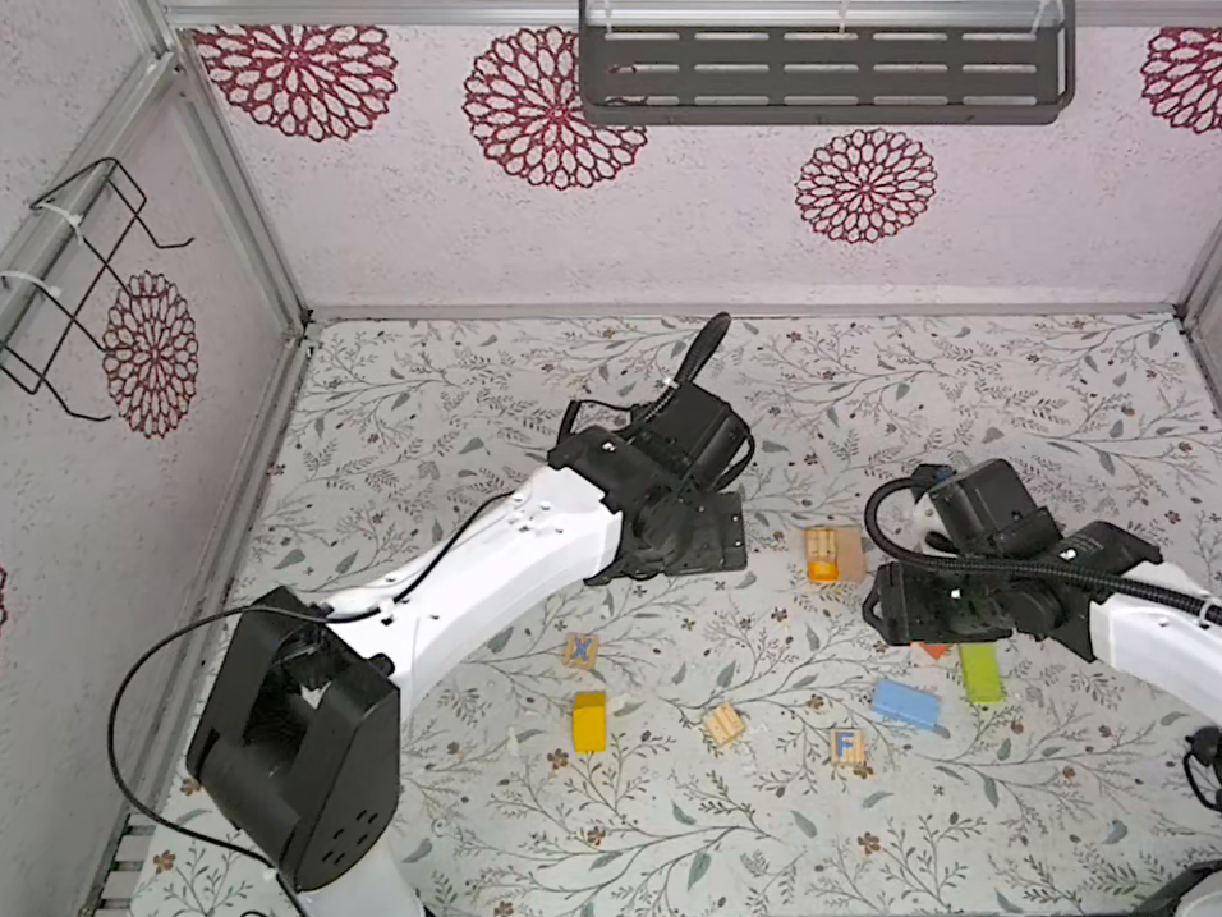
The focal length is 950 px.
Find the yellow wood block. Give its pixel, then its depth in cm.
(589, 713), 88.4 cm
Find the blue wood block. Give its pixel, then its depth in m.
(892, 700), 0.902 m
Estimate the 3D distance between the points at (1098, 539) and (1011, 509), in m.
0.065
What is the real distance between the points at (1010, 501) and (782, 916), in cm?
40.7
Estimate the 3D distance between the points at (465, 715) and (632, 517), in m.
0.417
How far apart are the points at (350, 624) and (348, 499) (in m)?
0.631
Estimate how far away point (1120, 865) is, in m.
0.818
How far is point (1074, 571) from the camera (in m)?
0.603
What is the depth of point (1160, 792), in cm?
85.5
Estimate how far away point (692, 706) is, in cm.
90.8
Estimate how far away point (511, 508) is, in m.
0.562
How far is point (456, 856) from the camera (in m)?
0.822
